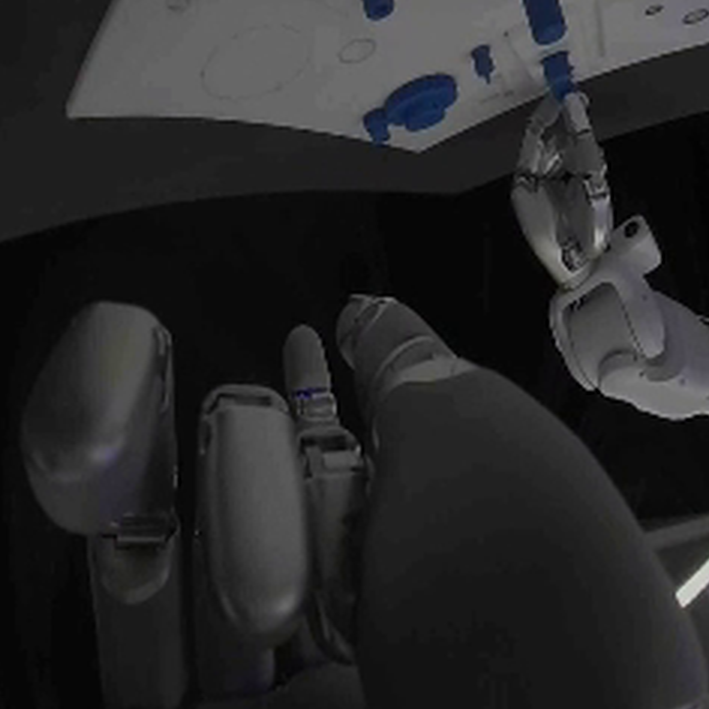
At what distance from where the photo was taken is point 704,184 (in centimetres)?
113.0

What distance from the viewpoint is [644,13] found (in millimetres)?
205

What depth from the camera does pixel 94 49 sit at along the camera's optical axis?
13.8 cm

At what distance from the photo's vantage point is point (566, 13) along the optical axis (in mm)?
214

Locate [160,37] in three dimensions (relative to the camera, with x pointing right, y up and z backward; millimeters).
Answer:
(-86, 111, -150)

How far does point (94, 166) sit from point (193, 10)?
0.130 metres

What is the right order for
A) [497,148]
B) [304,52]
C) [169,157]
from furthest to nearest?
[497,148] → [169,157] → [304,52]

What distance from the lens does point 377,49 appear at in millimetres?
227

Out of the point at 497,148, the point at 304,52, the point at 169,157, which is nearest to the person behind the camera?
the point at 304,52

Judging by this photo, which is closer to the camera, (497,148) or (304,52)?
(304,52)

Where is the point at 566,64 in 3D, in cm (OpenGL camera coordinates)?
(15.7, 18.6, -26.1)

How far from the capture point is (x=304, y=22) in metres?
0.181

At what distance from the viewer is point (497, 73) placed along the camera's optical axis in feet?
0.984

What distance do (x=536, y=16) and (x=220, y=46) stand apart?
0.145 meters

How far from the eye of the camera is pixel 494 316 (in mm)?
1026

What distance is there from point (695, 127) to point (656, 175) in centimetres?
24.8

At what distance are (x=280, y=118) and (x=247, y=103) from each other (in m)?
0.041

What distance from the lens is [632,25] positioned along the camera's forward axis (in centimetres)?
22.6

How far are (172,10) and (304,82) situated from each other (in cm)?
11.3

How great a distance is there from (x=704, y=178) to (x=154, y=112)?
1745mm

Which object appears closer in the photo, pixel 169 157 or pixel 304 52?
pixel 304 52

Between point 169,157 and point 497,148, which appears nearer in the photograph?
point 169,157

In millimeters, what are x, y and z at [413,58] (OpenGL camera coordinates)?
(36, 162, -250)
